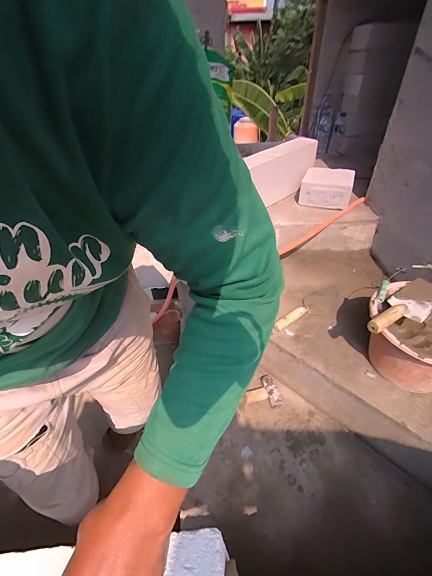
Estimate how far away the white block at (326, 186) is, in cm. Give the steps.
Edges: (299, 187), (353, 187)
Real size ~ 23.1 cm
Size in the image = 353 - 299 = 54 px
Focal length ~ 290 px
Distance from the camera = focal length * real size / size in the image = 290 * 23.1 / 54 = 124.1 cm
